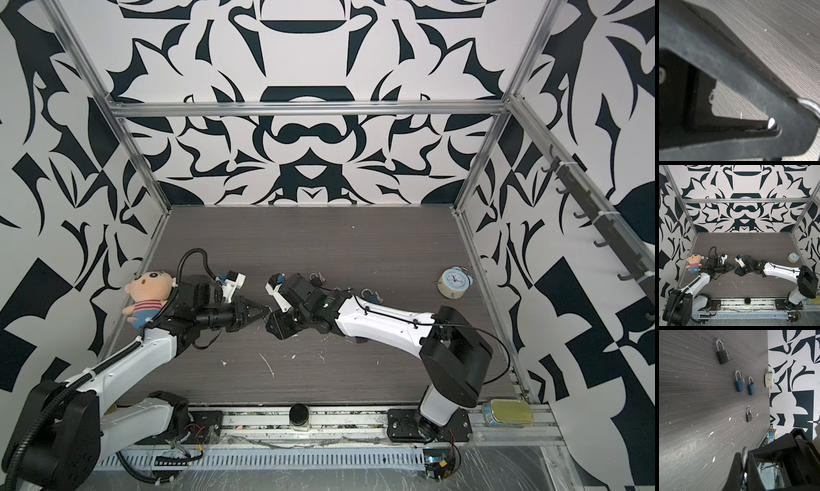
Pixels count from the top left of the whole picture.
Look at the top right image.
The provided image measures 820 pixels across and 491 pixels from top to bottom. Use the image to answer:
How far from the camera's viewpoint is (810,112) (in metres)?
0.071

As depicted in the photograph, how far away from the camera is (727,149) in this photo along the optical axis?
7.8 centimetres

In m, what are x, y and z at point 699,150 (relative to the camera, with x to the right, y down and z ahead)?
(-0.015, 0.026, 0.079)

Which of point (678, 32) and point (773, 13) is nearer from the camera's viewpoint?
point (678, 32)

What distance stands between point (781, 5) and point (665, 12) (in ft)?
0.738

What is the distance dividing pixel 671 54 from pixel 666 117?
24 millimetres

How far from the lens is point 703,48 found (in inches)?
2.76

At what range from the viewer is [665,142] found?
0.278 feet

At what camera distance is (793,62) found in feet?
0.763

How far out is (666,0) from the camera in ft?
0.245

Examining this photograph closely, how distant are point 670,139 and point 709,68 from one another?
0.116 feet

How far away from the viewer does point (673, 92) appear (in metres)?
0.086

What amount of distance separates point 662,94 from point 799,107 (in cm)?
5.1

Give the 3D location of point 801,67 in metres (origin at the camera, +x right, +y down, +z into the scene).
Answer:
(0.075, -0.016, 0.223)

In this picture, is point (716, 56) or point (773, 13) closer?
point (716, 56)

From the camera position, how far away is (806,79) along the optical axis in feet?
0.705

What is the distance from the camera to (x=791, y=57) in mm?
236

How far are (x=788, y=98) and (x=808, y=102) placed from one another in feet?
0.036

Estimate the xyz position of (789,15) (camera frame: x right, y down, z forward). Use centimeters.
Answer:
(6.6, -8.2, 25.3)
